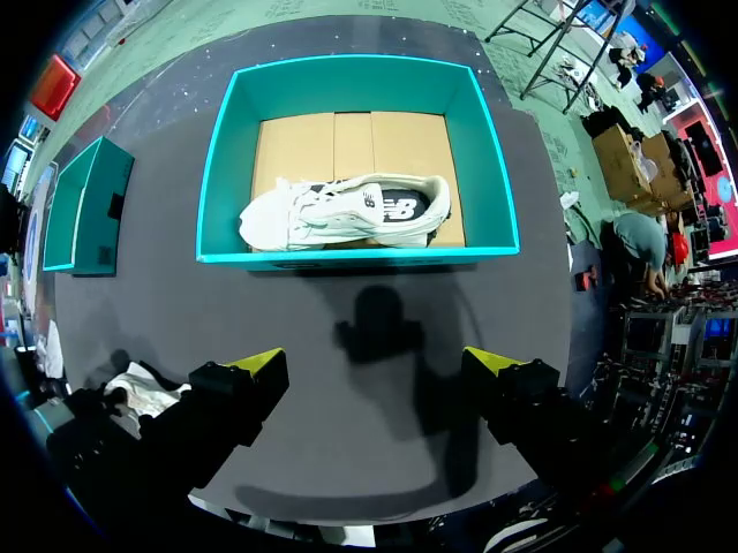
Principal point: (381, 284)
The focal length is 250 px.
In centimetres, what is the displacement from the camera's optical center to the white tongue? Use the axes x right, y down, z forward. -> [-1.4, -7.5, 28.5]
What translation vector, in centimetres, points from the camera to the white sneaker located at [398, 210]? Axes: x right, y down, z forward. -> [3.3, -7.6, 33.3]
